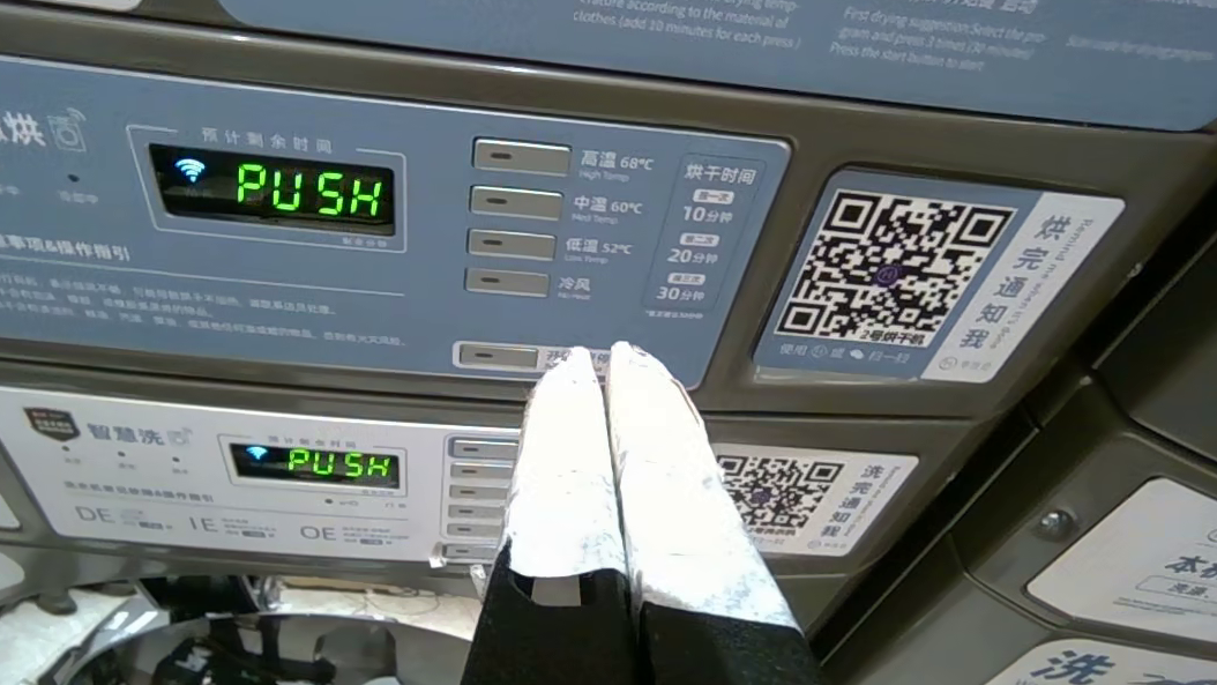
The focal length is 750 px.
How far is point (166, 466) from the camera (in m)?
0.315
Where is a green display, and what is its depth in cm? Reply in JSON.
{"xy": [313, 191], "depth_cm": 21.7}
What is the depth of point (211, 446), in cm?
30.6
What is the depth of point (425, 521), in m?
0.347
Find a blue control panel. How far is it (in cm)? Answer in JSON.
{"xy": [28, 261], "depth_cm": 23.4}
